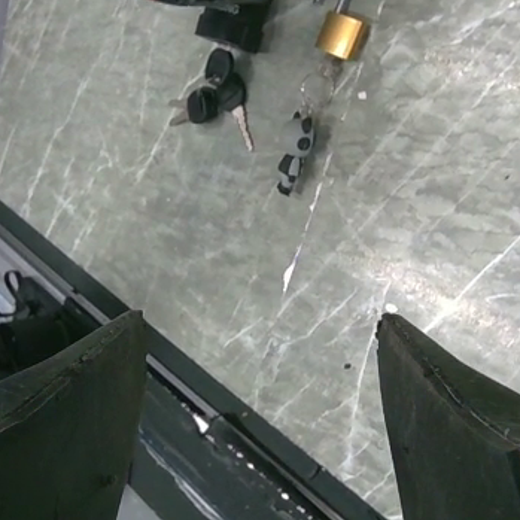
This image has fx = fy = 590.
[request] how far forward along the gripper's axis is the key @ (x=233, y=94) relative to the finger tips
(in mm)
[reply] 304 mm
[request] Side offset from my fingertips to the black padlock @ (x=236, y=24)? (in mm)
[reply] left: 31 mm
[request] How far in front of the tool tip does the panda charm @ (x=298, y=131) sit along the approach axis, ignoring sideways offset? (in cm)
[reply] 23.8 cm
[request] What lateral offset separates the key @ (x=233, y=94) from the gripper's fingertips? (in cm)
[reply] left: 3.5 cm
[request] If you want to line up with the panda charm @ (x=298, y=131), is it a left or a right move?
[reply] right
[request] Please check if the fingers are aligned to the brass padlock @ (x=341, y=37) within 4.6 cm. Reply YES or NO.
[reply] NO
